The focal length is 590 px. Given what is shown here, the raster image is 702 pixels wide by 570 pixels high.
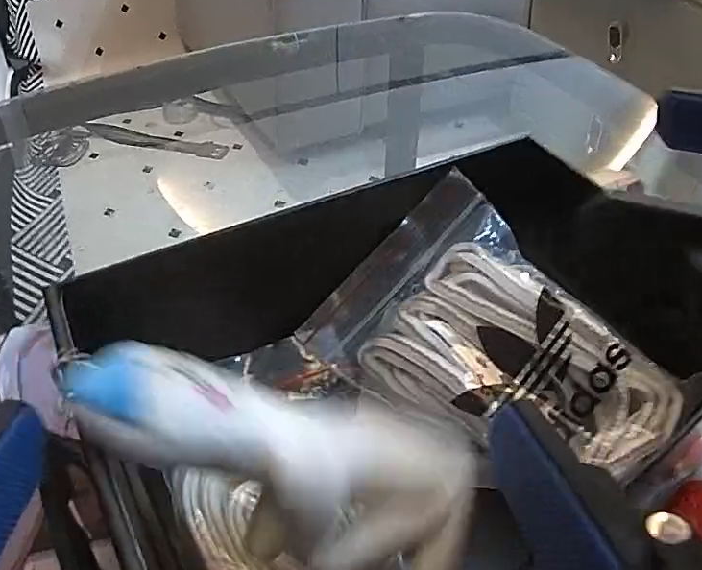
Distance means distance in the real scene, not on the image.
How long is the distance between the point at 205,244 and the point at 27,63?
158.1 centimetres

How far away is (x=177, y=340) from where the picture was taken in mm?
177

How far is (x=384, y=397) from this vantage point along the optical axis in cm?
18.3

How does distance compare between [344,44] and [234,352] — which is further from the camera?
[344,44]

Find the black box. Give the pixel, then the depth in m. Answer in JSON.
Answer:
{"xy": [178, 294], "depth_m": 0.166}

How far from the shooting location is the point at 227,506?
0.157 meters

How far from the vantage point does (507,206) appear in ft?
0.710

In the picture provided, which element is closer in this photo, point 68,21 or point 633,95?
point 633,95

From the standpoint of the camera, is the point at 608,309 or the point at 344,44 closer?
the point at 608,309

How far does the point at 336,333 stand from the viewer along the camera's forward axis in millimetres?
197

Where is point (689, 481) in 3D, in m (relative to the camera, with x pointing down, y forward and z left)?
(0.065, 0.163, -0.113)

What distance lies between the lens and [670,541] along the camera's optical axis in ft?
0.239

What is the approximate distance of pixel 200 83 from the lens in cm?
44.8

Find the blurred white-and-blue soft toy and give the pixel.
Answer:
(274, 438)

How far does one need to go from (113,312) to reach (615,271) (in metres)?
0.163

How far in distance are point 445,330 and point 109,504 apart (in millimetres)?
114

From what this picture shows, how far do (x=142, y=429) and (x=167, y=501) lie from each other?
0.073m

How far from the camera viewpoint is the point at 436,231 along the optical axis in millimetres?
198

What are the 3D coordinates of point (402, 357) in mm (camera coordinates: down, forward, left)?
(23, 184, -16)
